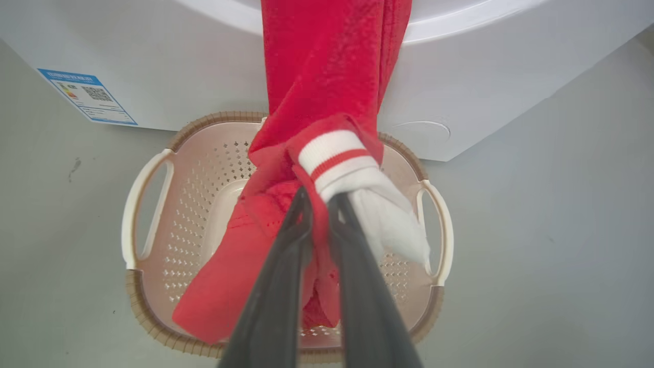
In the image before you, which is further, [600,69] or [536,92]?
[600,69]

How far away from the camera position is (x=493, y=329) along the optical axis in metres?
0.408

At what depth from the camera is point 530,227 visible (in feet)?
1.638

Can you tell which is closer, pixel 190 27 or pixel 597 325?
pixel 190 27

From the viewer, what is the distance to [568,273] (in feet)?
1.549

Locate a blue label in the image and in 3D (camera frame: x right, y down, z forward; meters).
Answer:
(87,96), at (-0.325, -0.113, 0.332)

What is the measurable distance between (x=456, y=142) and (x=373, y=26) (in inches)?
11.30

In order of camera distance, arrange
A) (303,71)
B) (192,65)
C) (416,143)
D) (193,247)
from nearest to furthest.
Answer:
(303,71) < (192,65) < (193,247) < (416,143)

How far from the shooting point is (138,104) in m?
0.345

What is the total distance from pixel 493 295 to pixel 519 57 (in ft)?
1.275

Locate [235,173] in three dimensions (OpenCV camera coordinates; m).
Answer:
(-0.138, -0.008, 0.394)

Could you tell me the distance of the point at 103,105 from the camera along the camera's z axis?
34.9cm

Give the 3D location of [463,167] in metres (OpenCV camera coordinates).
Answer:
(0.295, -0.023, 0.529)

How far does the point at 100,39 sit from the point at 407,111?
356 millimetres

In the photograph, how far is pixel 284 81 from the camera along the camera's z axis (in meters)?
0.240

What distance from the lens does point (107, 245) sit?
351mm

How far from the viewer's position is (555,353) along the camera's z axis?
1.332ft

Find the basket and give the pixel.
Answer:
(153,205)

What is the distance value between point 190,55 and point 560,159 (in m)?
0.795
